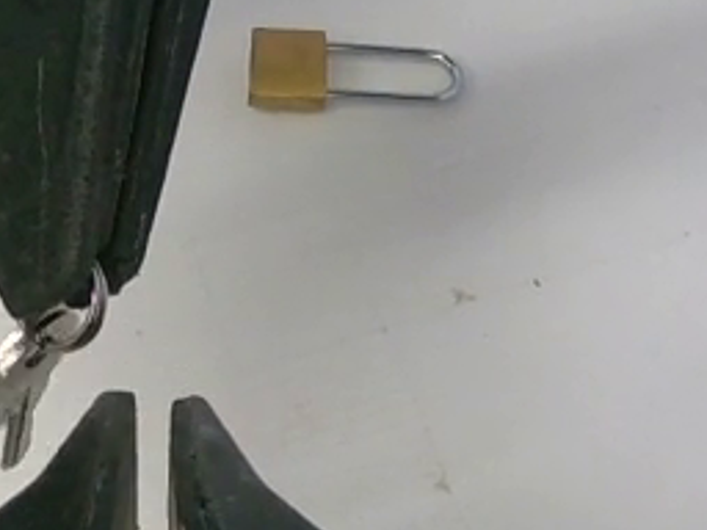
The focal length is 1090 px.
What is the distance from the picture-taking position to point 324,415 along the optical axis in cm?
32.7

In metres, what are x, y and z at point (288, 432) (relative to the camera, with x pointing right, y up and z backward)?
(-0.020, -0.050, -0.323)

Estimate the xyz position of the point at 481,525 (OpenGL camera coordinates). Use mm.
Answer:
(35, -74, -315)

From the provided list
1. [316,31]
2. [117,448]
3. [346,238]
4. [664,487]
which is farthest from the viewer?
[316,31]

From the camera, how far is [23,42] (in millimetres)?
119

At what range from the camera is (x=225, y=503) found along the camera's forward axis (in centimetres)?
10.1

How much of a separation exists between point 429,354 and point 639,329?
0.210 feet

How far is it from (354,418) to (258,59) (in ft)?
0.425

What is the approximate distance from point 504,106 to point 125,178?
0.894 ft

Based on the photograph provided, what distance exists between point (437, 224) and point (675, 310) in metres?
0.076

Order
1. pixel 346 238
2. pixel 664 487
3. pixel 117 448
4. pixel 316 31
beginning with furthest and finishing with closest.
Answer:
1. pixel 316 31
2. pixel 346 238
3. pixel 664 487
4. pixel 117 448

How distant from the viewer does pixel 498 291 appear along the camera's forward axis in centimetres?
35.1

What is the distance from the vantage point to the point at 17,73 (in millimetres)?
119

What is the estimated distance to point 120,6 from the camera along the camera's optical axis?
0.380 ft

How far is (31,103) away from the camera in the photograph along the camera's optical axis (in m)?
0.119

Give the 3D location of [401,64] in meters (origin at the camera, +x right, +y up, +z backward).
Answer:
(0.015, 0.070, -0.389)

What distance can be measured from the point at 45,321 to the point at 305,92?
0.252m

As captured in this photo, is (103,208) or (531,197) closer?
(103,208)

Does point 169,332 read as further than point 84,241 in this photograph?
Yes

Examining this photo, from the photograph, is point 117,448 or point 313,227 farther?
point 313,227

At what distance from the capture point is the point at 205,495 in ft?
0.339

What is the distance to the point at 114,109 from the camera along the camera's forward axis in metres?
0.119

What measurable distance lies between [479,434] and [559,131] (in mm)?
113
